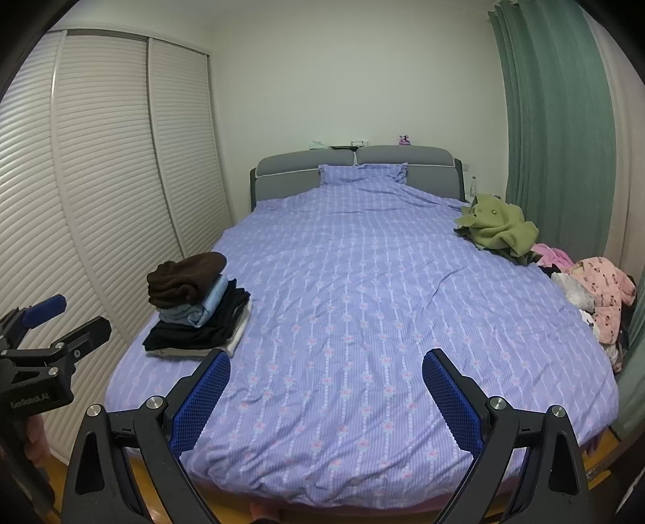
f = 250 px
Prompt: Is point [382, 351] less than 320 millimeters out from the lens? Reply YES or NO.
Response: NO

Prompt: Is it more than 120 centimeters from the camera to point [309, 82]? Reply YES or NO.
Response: YES

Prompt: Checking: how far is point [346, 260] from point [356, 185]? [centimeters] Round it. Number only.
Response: 88

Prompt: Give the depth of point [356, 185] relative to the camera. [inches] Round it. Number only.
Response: 65

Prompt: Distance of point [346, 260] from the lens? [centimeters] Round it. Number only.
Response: 99

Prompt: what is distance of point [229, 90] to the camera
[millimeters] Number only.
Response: 1752

